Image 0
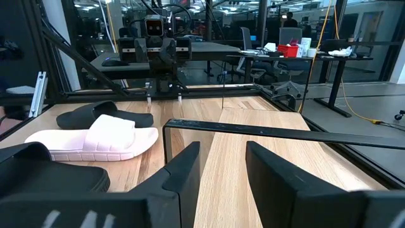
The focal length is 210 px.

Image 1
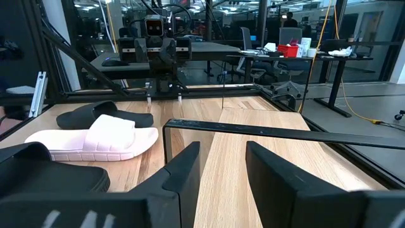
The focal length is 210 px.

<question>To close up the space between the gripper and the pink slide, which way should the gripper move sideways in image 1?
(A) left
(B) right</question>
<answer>A</answer>
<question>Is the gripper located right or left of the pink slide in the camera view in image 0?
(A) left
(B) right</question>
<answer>B</answer>
